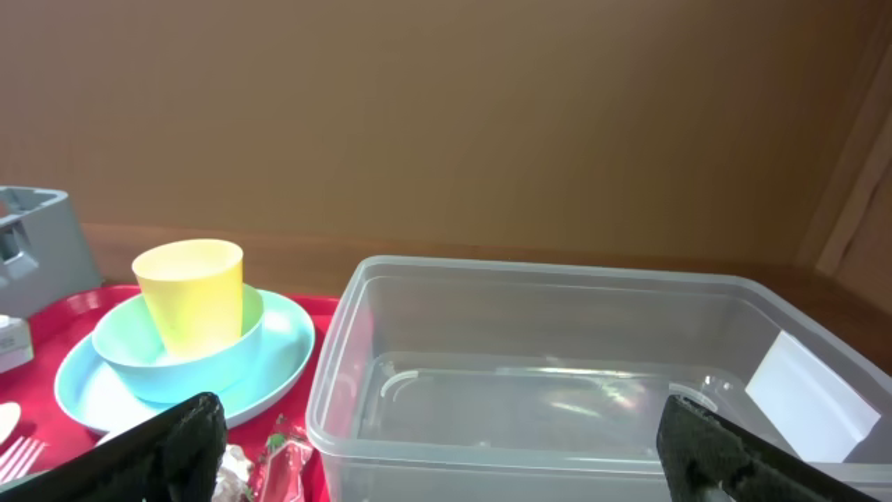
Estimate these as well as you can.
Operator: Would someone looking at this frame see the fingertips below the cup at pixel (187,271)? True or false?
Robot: True.
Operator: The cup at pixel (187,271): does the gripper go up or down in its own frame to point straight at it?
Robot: Down.
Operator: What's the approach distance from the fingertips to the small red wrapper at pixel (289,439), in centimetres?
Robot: 14.2cm.
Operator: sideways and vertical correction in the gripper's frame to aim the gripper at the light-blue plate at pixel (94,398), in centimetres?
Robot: 25.1cm to the left, then 16.0cm down.
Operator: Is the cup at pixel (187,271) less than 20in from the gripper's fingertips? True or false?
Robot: True.
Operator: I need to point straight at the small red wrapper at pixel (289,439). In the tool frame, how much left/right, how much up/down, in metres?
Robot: 0.100m to the left, then 0.163m down.
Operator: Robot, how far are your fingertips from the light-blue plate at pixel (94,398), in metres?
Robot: 0.346m.
